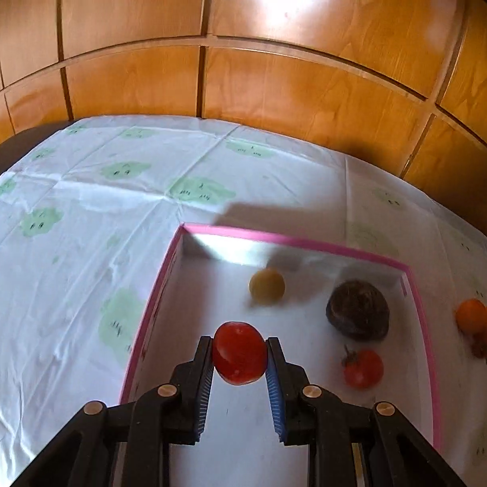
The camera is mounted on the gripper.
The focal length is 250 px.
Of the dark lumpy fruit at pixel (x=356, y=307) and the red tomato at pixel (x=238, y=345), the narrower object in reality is the red tomato.
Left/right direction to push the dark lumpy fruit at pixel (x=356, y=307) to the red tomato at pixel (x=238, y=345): left.
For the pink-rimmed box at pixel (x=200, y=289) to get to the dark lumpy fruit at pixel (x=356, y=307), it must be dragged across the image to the right.
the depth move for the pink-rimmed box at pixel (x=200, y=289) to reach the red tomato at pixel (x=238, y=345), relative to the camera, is closer
